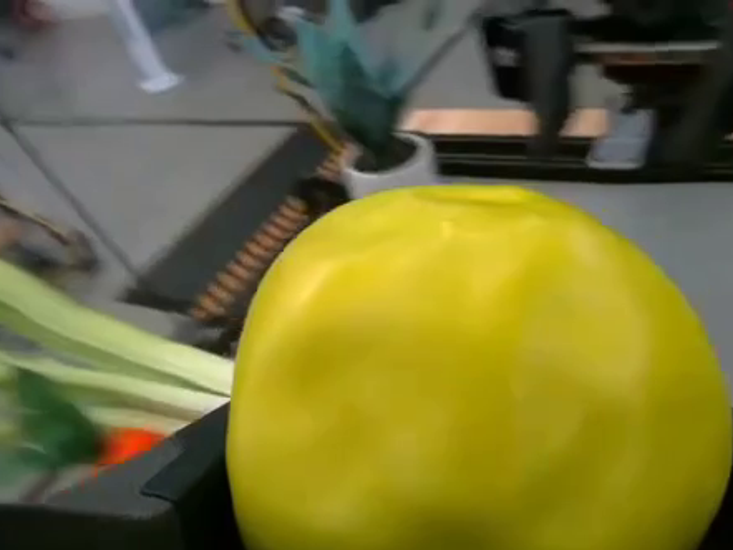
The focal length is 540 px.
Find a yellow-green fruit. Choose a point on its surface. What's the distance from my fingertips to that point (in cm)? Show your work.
Where the fingertips would meet: pixel (470, 397), depth: about 11.0 cm
Yellow-green fruit: pixel (480, 428), depth: about 5.8 cm
Ahead = object depth - fingertip depth = 5.8 - 11.0 = -5.2 cm
Right of the fingertips: about -0.4 cm
Down from the fingertips: about -0.6 cm
Straight-line distance = sqrt(ahead^2 + right^2 + down^2) = sqrt((-5.2)^2 + (-0.4)^2 + (-0.6)^2) = 5.2 cm
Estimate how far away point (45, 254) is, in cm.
258.1
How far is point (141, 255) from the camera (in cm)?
243.5
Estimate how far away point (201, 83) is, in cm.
405.8
